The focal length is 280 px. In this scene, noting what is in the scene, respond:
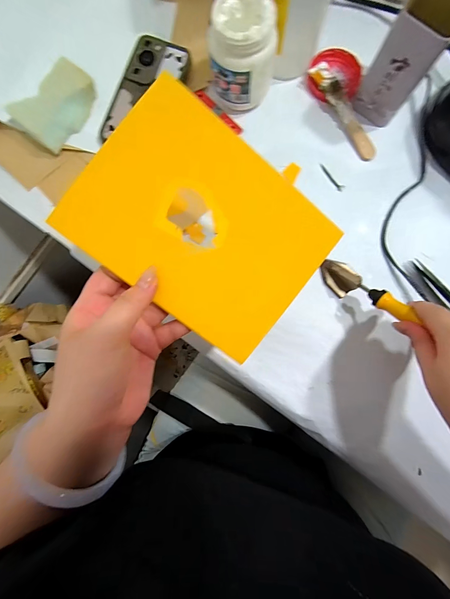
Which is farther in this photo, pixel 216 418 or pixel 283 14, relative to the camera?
pixel 216 418

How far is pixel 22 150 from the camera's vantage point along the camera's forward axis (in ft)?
1.22

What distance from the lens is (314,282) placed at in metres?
0.35

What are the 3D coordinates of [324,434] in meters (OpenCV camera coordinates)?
(0.119, 0.161, 0.331)

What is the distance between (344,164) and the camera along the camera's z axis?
366 millimetres

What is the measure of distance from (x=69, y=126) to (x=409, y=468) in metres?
0.59

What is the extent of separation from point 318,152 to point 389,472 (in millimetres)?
406

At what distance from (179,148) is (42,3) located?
0.34 m

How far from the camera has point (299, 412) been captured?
33.5 centimetres

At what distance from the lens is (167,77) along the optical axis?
0.21m

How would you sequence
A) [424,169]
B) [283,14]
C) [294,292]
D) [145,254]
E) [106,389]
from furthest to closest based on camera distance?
1. [424,169]
2. [283,14]
3. [294,292]
4. [145,254]
5. [106,389]

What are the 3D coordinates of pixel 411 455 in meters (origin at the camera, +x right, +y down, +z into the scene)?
(0.218, 0.182, 0.325)

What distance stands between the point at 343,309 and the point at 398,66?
271mm

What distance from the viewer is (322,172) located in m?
0.37

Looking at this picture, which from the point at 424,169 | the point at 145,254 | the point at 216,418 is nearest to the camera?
the point at 145,254

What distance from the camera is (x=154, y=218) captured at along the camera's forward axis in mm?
221

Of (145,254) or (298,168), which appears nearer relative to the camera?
(145,254)

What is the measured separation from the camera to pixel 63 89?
345 mm

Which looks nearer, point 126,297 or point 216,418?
point 126,297

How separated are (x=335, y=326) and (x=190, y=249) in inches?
8.41

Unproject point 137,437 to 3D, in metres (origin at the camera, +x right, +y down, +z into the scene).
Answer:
(-0.162, 0.257, 0.518)

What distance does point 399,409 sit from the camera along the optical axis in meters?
0.33

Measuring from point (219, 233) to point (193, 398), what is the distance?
1.093 ft
